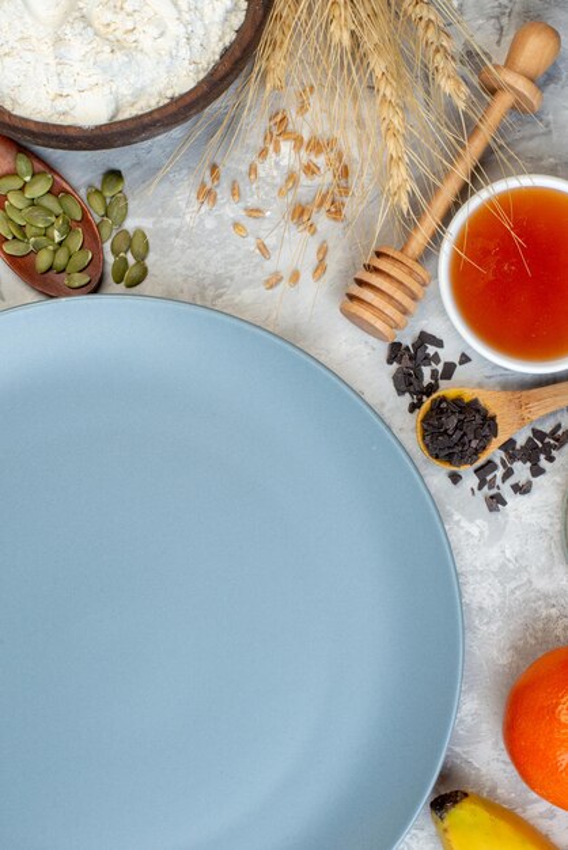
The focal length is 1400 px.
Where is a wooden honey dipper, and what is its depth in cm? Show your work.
Location: (401, 268)
Edges: (363, 327), (548, 26)
Size in the image = √((548 − 363)² + (327 − 26)²) = 353 px
True size ≈ 15.7 cm
Depth = focal length × true size ÷ size in the image = 1400 × 15.7 ÷ 353 = 62.3 cm
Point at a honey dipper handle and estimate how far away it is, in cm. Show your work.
Location: (517, 61)
Edges: (411, 257), (546, 26)
Size in the image = √((546 − 411)² + (257 − 26)²) = 268 px
True size ≈ 11.8 cm
Depth = focal length × true size ÷ size in the image = 1400 × 11.8 ÷ 268 = 61.6 cm
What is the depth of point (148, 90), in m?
0.600
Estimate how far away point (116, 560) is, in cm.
63.9
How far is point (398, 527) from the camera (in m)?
0.625
